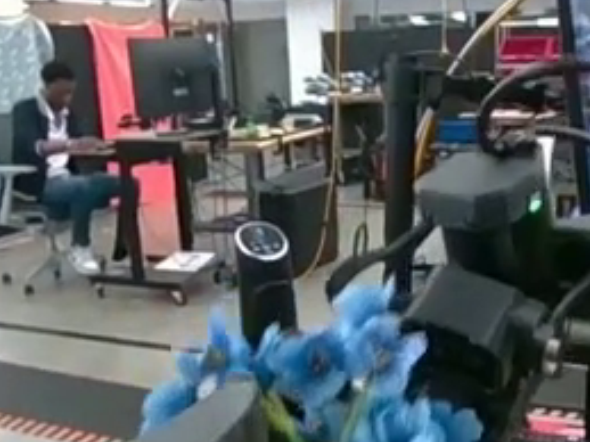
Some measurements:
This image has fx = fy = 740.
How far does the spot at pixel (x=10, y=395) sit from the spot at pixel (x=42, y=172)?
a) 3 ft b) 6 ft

b

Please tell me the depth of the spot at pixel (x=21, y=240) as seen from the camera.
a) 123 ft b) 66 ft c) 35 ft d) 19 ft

d

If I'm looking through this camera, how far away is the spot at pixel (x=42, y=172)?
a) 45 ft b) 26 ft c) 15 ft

c

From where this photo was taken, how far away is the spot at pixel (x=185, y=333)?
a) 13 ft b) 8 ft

a

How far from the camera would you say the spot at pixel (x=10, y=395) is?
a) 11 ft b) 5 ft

a

